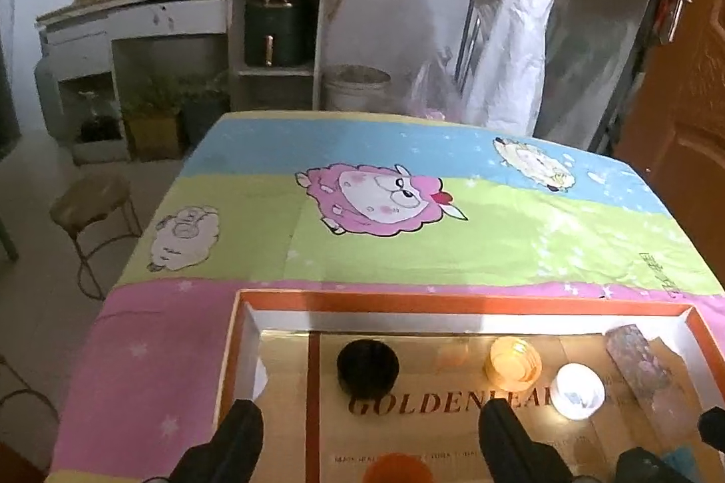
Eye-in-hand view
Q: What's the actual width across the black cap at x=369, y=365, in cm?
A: approx. 3.0 centimetres
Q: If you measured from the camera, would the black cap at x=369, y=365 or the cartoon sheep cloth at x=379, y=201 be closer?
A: the black cap
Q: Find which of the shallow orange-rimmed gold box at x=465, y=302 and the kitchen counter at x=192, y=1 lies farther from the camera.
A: the kitchen counter
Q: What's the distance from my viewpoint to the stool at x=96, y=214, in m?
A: approx. 0.852 metres
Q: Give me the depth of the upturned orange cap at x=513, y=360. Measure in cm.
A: approx. 21.8 centimetres
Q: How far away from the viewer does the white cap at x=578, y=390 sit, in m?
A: approx. 0.198 metres
